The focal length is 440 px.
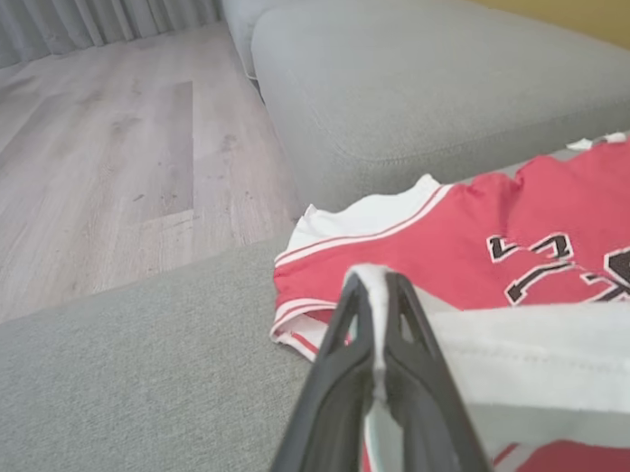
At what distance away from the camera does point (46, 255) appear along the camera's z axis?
1.133 meters

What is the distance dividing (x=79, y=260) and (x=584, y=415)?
3.826ft

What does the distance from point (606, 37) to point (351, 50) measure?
0.472 meters

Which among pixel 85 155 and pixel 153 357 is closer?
pixel 153 357

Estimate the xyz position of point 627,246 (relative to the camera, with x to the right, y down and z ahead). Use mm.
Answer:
(198, 6, 255)

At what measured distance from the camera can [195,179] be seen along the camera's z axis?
4.332ft

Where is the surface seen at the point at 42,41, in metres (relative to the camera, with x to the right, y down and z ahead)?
(-1.773, -1.276, 3.139)

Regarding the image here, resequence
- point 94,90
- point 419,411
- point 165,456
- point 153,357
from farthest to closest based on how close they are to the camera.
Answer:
point 94,90 → point 153,357 → point 165,456 → point 419,411

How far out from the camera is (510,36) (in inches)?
28.83

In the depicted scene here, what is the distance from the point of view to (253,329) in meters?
0.282

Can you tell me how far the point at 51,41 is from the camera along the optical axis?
3144mm

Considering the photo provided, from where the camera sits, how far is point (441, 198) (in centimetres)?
34.1

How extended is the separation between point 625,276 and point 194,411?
0.836 ft

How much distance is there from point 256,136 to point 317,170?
913mm

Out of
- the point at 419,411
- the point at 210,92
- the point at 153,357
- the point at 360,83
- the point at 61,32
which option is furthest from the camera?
the point at 61,32

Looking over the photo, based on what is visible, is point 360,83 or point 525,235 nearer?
point 525,235

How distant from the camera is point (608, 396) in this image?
9.2 centimetres

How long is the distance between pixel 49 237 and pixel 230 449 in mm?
1173

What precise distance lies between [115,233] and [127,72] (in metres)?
1.625

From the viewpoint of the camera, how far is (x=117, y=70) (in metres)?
2.522

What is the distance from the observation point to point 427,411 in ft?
0.214

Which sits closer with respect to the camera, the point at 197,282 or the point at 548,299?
the point at 548,299

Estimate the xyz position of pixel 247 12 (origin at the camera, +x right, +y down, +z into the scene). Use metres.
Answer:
(-0.234, -0.792, 1.620)
